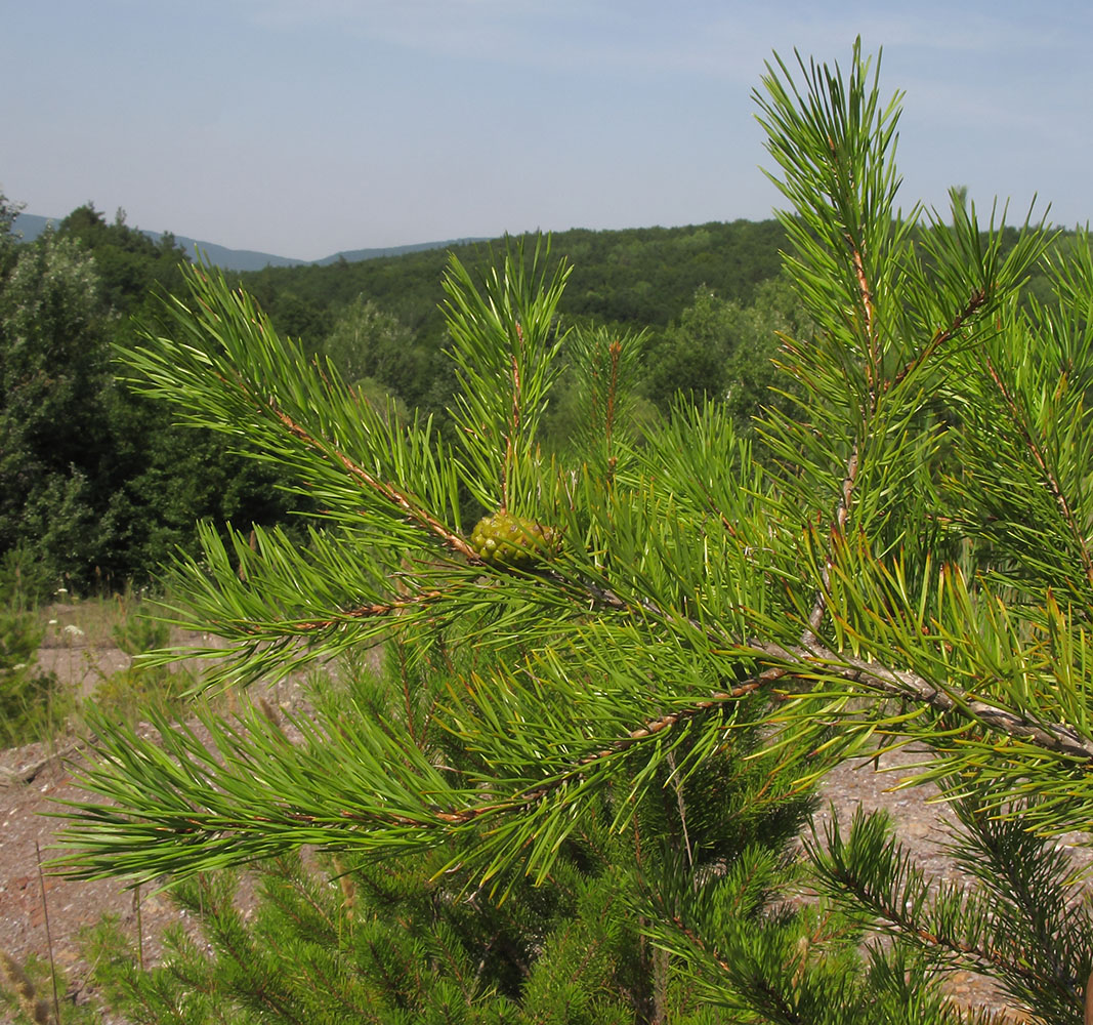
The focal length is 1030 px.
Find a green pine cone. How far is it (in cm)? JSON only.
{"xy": [511, 539], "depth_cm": 48.6}
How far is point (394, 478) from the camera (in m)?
0.534
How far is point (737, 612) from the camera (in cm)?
42.0
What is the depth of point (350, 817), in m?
0.384
